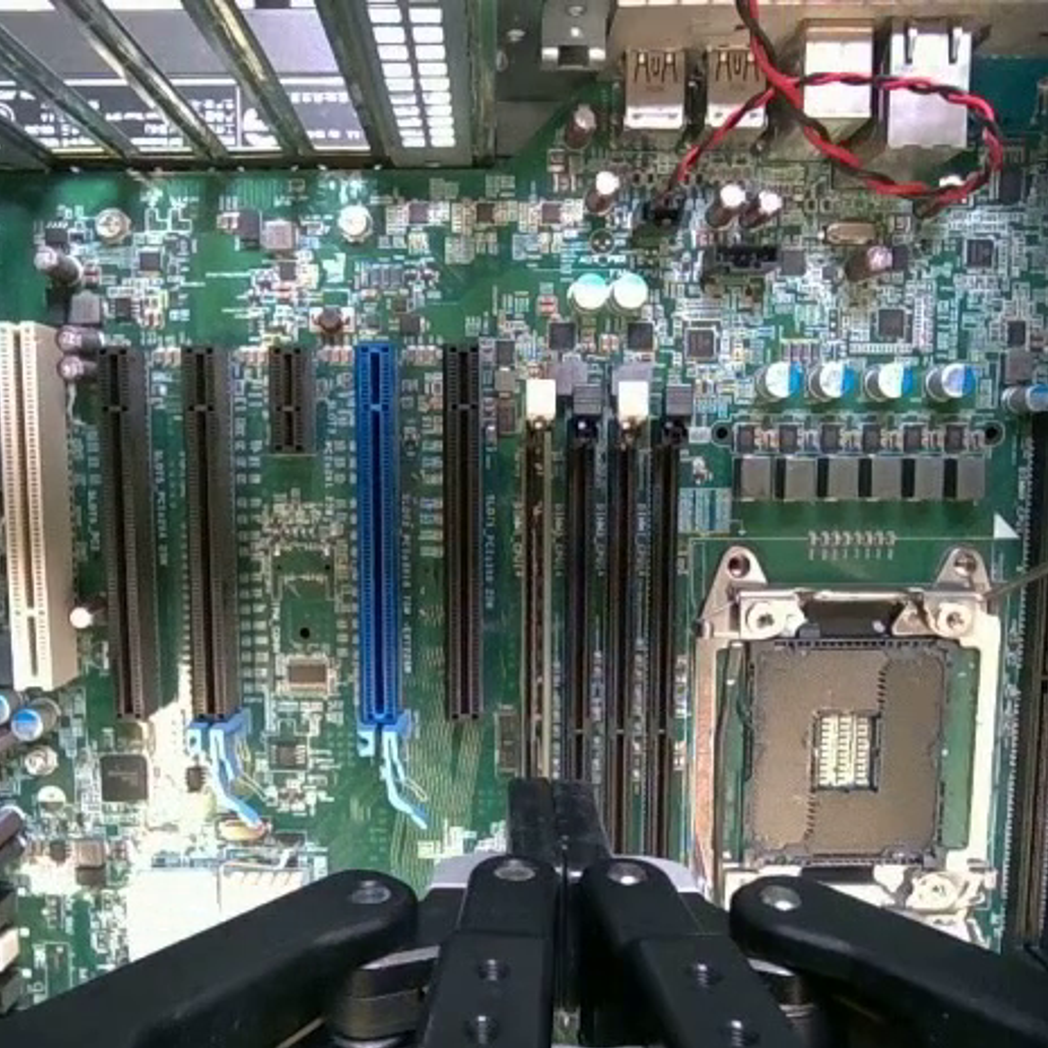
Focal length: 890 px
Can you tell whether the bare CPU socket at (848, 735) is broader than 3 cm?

Yes.

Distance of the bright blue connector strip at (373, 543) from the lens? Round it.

21 cm.

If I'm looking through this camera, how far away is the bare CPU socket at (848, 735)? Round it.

22 cm.

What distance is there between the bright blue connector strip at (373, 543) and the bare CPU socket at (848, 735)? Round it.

13 cm.

